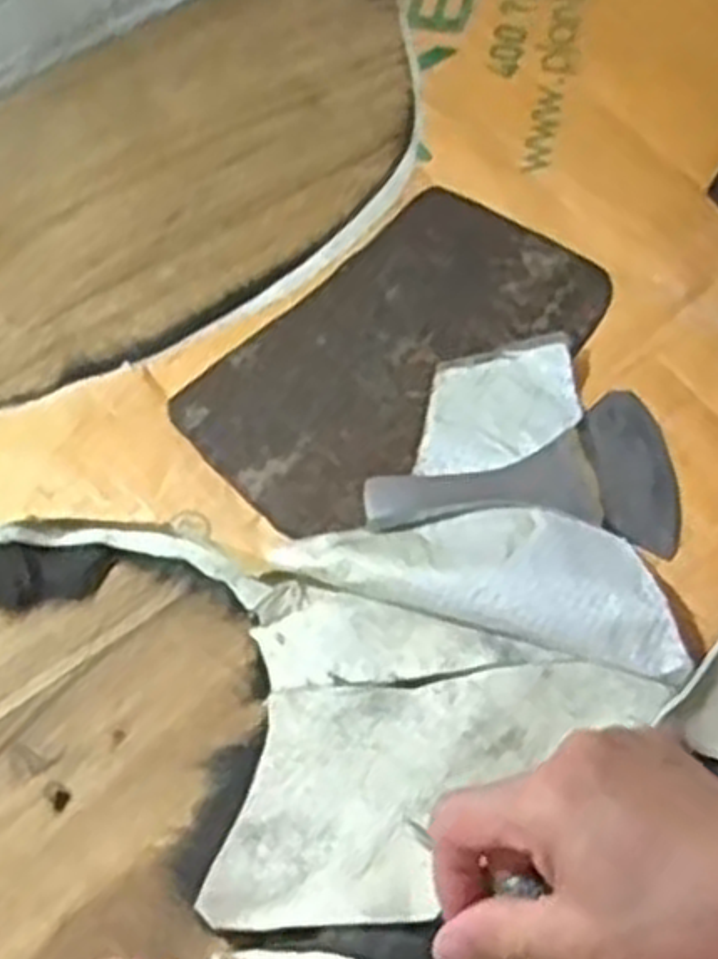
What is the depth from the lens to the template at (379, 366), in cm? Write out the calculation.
Edges: (235, 490), (540, 236)
True size parallel to the image plane ≈ 19.5 cm
Size in the image = sqrt((540 - 235)^2 + (490 - 236)^2) = 397 px
Focal length ≈ 1200 px
Depth = focal length * true size / size in the image = 1200 * 19.5 / 397 = 58.9 cm
